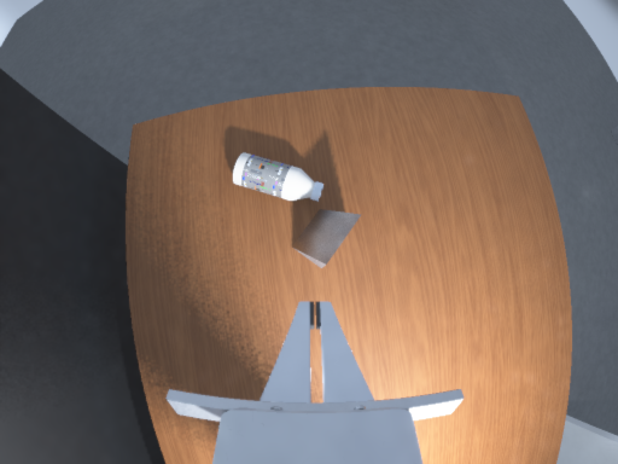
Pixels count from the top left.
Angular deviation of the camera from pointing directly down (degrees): 10
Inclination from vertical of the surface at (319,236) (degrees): 28
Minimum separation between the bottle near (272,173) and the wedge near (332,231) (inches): 0.7
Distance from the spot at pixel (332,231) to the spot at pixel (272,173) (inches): 5.2
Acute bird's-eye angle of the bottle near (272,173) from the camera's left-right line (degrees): 18
